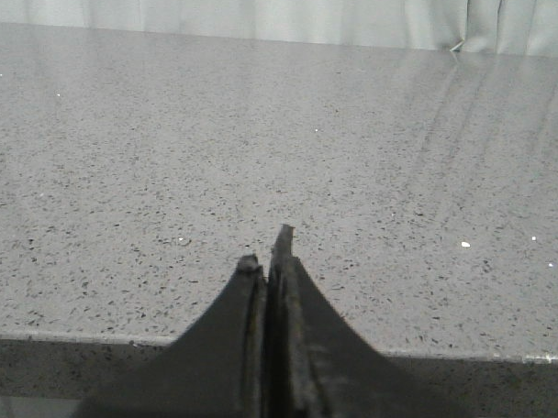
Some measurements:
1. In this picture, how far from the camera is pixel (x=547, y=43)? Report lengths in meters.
approximately 0.739 m
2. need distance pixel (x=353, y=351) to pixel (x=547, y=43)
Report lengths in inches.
approximately 33.2 in
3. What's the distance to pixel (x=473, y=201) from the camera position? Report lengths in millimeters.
approximately 306 mm
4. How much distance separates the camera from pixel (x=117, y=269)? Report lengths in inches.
approximately 8.8 in
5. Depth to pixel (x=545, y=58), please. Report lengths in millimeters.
approximately 730 mm
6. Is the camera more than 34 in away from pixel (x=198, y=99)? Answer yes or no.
no
